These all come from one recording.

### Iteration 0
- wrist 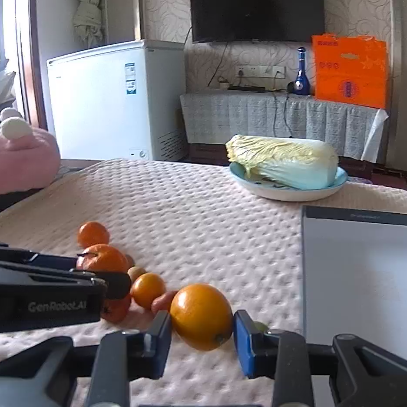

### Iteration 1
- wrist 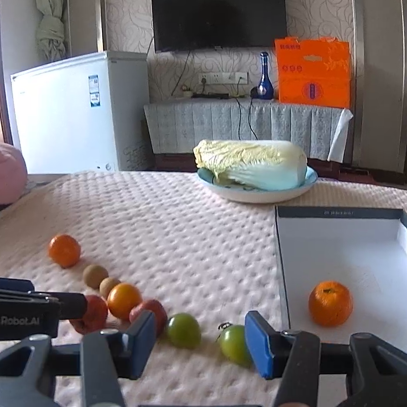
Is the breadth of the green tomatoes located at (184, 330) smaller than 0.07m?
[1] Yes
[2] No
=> 1
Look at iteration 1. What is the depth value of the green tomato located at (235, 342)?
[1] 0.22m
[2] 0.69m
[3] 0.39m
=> 1
